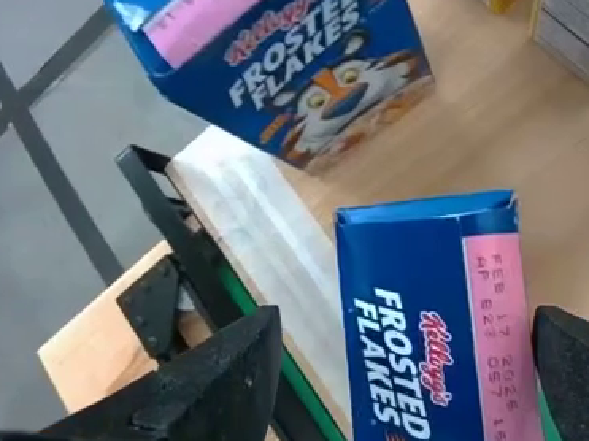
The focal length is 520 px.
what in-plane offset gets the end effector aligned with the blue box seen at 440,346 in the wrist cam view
right 6mm, down 1mm
